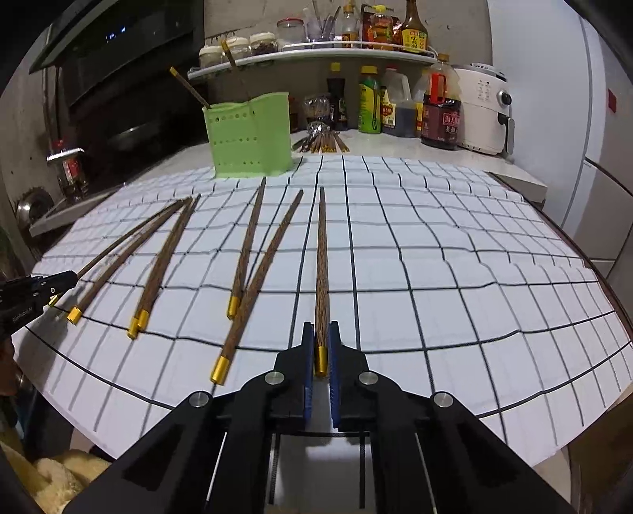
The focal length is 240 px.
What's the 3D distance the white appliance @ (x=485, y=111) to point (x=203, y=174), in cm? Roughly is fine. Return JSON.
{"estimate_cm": 77}
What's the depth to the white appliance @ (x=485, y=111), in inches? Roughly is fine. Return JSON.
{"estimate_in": 19}
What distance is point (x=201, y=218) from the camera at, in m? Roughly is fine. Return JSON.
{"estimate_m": 0.27}
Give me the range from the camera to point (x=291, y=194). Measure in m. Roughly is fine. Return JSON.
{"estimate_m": 0.30}
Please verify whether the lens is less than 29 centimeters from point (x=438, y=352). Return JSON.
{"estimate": true}
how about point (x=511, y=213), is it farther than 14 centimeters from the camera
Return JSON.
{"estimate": true}
